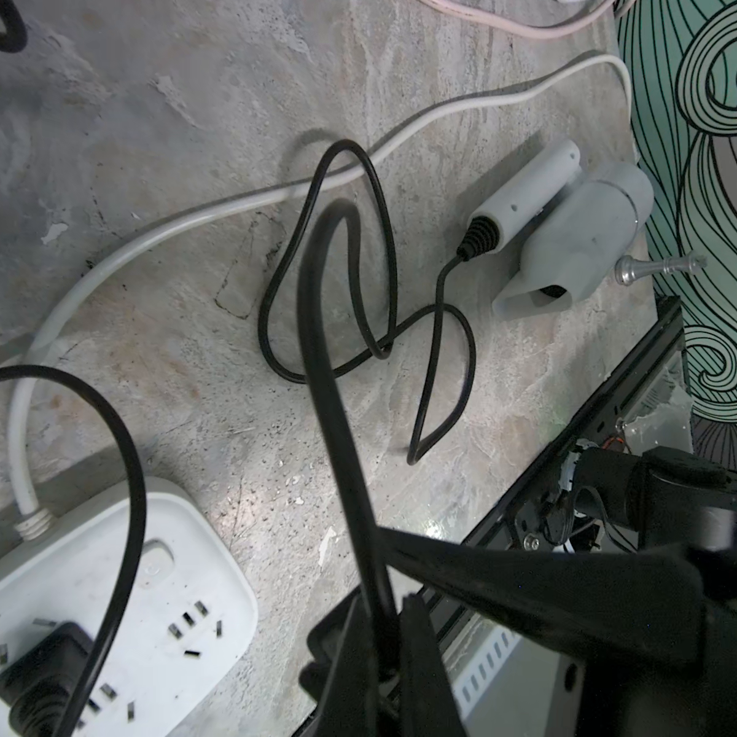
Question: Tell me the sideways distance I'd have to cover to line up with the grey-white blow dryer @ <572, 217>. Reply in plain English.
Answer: 13.9 centimetres right, more or less.

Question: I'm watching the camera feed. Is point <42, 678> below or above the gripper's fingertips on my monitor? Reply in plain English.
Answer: In the image, point <42, 678> is below the gripper's fingertips.

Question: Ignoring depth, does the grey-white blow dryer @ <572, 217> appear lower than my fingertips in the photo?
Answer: No.

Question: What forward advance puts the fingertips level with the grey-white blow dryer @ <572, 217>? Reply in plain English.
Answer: About 26.7 centimetres along the axis.

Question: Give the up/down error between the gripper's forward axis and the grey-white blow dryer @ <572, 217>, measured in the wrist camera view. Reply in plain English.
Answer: Offset is 4.8 centimetres up.

